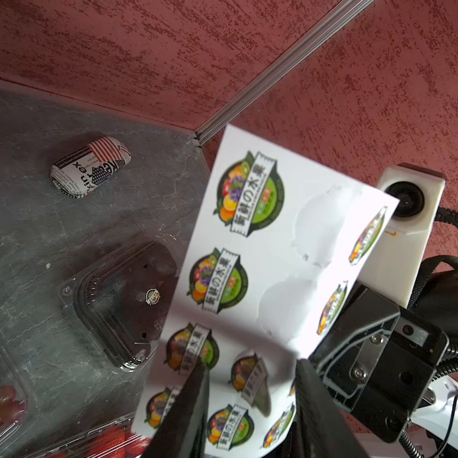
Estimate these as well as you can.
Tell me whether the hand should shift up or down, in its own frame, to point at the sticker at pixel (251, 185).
Up
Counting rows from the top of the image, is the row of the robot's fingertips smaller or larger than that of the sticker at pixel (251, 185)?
Larger
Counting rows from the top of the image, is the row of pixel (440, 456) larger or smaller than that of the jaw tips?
Larger
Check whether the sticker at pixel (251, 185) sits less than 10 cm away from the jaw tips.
Yes
